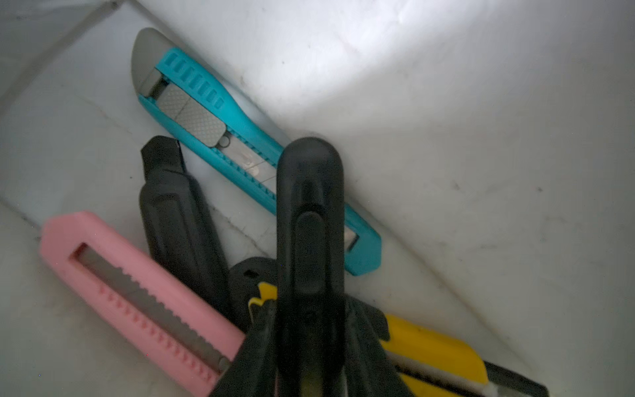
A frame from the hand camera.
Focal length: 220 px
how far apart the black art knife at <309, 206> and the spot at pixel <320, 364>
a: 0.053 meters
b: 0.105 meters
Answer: a
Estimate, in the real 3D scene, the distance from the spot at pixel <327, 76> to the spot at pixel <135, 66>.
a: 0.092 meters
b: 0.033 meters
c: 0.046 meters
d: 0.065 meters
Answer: a
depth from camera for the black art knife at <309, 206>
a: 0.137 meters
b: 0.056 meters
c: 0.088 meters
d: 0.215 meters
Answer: c
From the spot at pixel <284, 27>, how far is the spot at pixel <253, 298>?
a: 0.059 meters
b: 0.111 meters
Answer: b
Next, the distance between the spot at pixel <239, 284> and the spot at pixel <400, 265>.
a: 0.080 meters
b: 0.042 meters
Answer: a
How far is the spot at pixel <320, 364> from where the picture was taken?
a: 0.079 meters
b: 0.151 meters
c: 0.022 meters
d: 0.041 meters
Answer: a
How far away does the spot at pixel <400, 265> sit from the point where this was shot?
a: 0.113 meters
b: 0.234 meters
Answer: a
